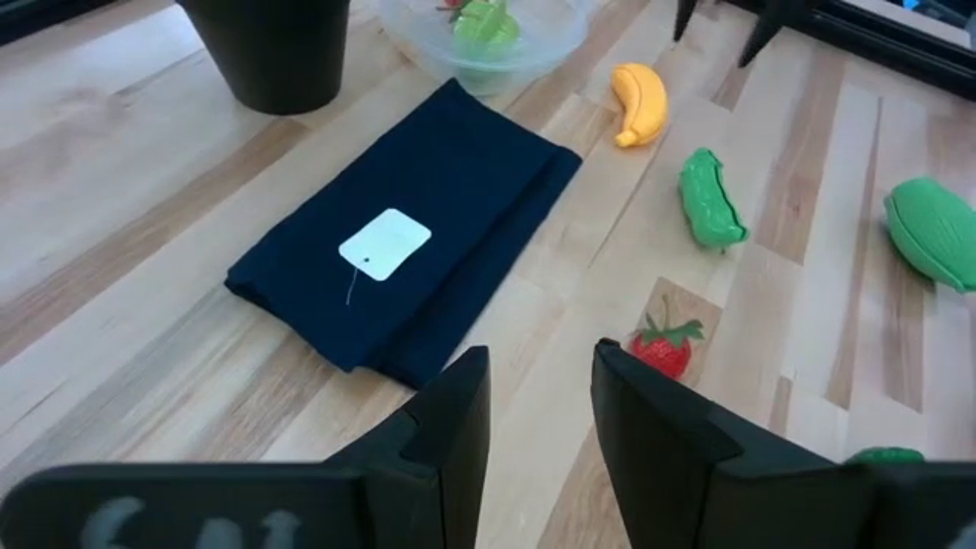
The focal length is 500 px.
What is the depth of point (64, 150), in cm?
31.5
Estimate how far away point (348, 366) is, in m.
0.24
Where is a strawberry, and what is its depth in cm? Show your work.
Location: (659, 345)
Endpoints: (648, 326), (690, 350)
Apparent size = sqrt((690 - 648)**2 + (350 - 326)**2) = 48 px
Physical size ~ 2.6 cm
Distance from the camera = focal length * physical size / apparent size = 500 * 2.6 / 48 = 27.1 cm
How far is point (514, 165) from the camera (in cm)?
35.7
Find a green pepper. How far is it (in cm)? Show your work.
Location: (720, 231)
Endpoints: (684, 209), (725, 193)
Apparent size = sqrt((725 - 684)**2 + (209 - 193)**2) = 44 px
Physical size ~ 2.9 cm
Distance from the camera = focal length * physical size / apparent size = 500 * 2.9 / 44 = 33.0 cm
